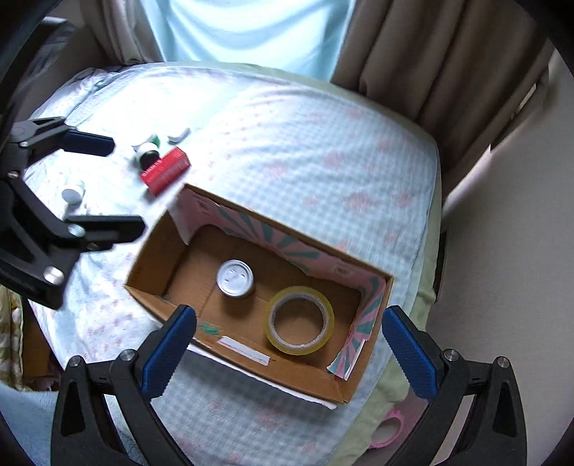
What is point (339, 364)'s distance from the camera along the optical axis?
26.5 cm

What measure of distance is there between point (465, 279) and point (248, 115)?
0.694 m

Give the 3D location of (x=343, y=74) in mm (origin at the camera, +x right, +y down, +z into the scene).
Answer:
(187, -572, 551)

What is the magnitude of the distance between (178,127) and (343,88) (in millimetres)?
521

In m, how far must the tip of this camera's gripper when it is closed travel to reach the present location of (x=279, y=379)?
0.133

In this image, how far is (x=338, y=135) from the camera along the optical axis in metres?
0.464

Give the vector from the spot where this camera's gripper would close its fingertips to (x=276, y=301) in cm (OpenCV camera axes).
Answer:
(-1.7, 3.9, 16.4)

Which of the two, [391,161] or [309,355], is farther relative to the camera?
[391,161]

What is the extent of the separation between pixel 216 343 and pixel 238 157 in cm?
35.5

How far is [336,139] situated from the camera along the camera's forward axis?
1.501 feet

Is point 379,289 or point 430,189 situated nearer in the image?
point 379,289

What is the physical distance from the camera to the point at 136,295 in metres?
0.228

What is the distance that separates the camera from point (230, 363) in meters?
0.209

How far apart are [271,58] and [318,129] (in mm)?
641

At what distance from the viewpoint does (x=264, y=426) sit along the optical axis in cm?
25.1

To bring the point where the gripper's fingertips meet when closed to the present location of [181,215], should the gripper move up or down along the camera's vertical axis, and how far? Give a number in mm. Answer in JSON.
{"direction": "up", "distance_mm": 81}

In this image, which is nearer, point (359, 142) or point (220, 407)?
point (220, 407)

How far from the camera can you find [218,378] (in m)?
0.278

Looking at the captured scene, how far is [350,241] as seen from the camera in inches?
14.55

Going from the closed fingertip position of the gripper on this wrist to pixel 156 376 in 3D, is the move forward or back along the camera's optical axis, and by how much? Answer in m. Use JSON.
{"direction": "back", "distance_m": 0.066}

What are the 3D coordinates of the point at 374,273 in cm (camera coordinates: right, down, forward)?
(11.0, 3.6, 26.1)

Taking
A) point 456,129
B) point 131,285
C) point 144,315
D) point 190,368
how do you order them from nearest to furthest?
point 131,285 < point 190,368 < point 144,315 < point 456,129

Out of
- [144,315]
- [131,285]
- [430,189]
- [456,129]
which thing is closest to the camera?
[131,285]

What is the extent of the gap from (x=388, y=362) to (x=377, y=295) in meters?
0.143

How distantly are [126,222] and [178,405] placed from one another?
0.322 m

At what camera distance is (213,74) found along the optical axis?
54.3 cm

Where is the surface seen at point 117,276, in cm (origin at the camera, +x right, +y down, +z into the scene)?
(-32.4, 6.0, 32.4)
